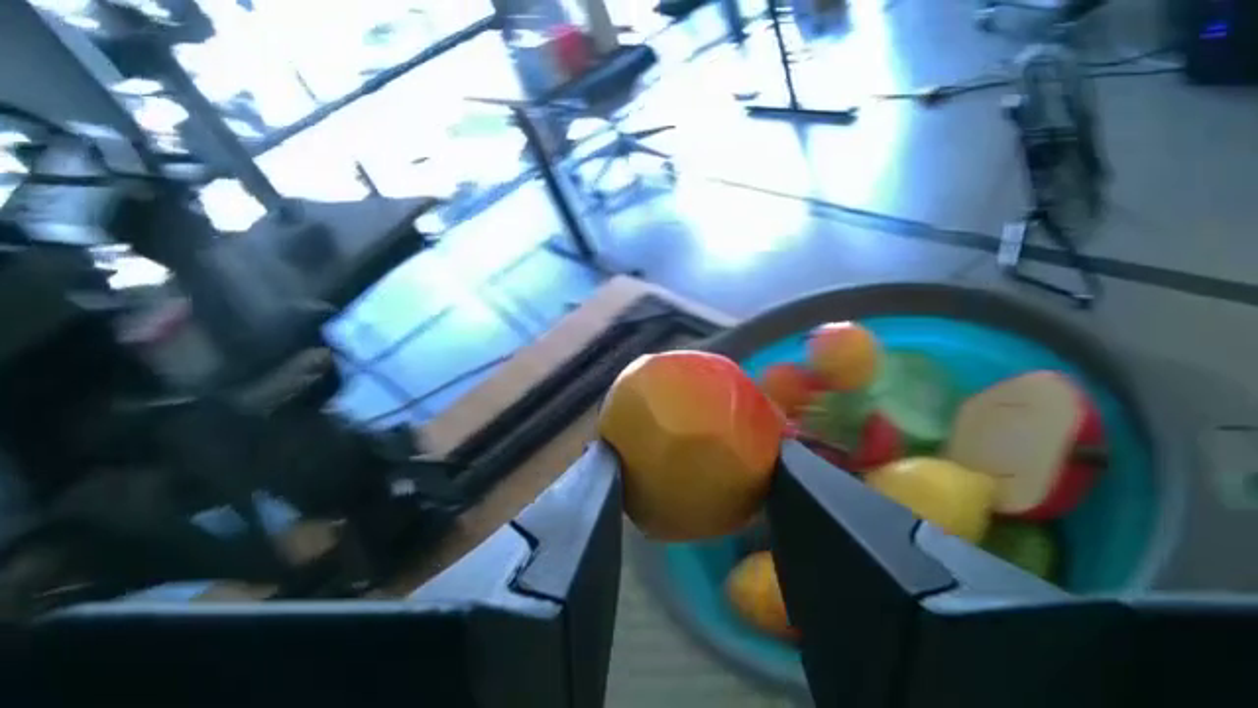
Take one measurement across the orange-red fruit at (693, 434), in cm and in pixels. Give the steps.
True size ≈ 3.0 cm
Edges: (662, 352), (732, 532)
Size in the image = √((732 − 662)² + (532 − 352)²) = 193 px
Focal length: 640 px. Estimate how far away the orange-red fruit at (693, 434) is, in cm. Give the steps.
Distance from the camera = focal length × true size ÷ size in the image = 640 × 3.0 ÷ 193 = 9.9 cm
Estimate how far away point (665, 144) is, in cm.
356.6
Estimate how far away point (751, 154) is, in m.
3.139
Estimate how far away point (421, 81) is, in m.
3.384
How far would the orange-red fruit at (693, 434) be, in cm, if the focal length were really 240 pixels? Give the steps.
Distance from the camera = focal length × true size ÷ size in the image = 240 × 3.0 ÷ 193 = 3.7 cm
